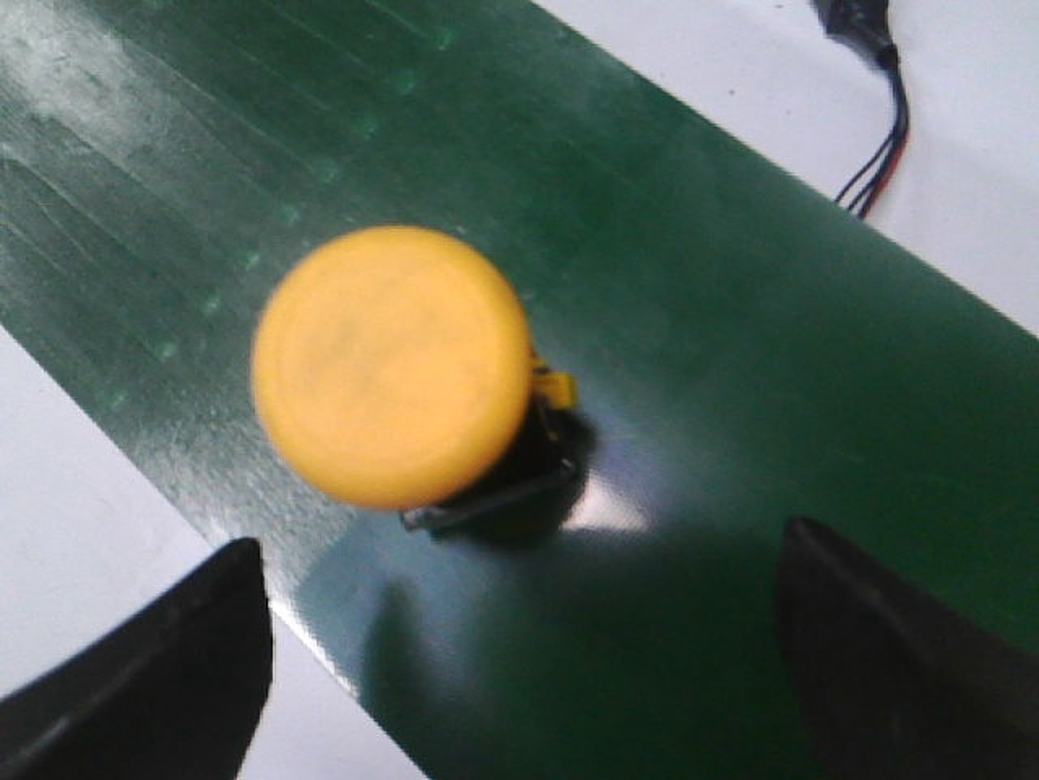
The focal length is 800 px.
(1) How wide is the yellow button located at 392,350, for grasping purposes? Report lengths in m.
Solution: About 0.031 meters.
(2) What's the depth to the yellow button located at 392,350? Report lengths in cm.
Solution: About 8.5 centimeters.
